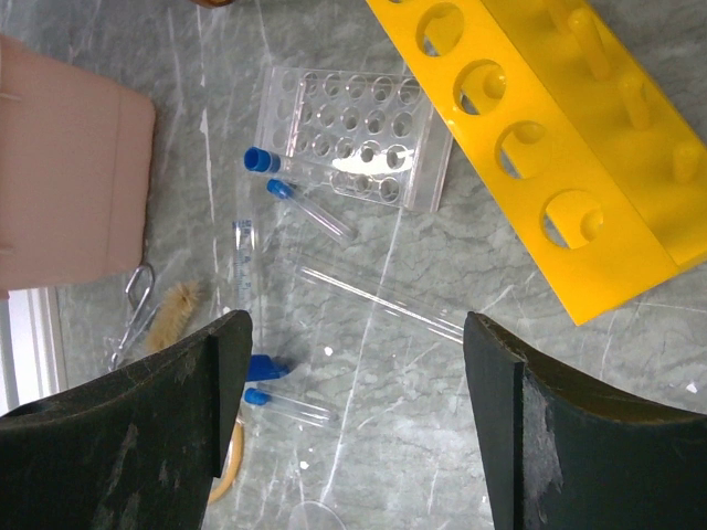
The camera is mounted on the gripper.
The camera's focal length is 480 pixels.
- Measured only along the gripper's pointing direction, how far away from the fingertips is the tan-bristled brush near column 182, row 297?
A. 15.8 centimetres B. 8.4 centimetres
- A.
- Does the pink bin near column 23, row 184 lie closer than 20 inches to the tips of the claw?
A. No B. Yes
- B.
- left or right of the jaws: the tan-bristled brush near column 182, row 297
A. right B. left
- B.
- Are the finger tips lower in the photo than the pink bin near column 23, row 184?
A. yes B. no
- A.
